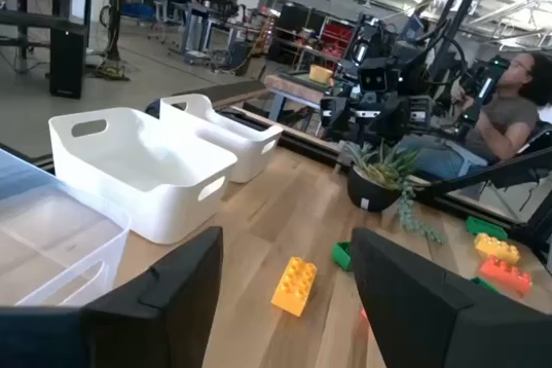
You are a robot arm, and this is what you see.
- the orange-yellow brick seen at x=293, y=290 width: 1.2 inches
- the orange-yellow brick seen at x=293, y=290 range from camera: 12.9 inches
